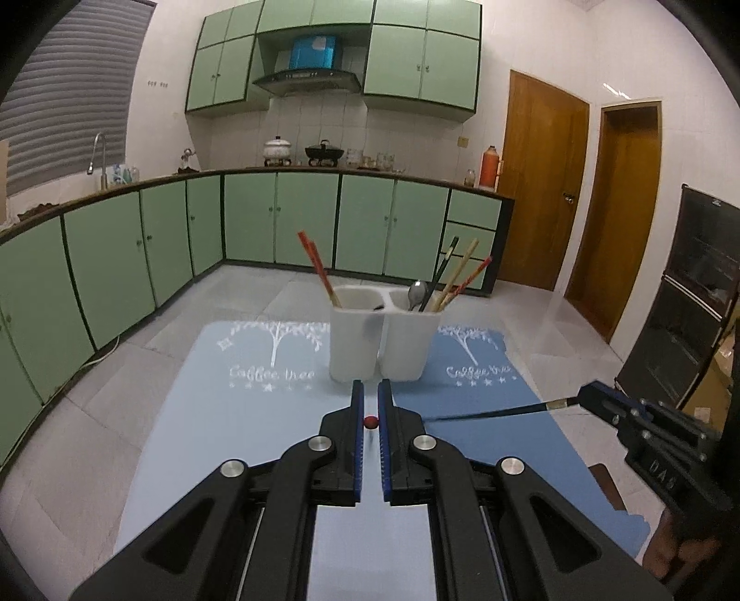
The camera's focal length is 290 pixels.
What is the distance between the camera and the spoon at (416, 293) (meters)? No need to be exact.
0.42 m.

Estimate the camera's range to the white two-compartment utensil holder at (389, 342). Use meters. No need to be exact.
0.39 m.

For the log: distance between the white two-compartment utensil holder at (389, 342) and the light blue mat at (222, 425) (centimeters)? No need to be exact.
25 cm.

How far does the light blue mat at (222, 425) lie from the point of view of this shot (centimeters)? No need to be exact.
30 cm.

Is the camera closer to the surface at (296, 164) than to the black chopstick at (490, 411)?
Nope.

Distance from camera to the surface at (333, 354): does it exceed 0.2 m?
Yep.

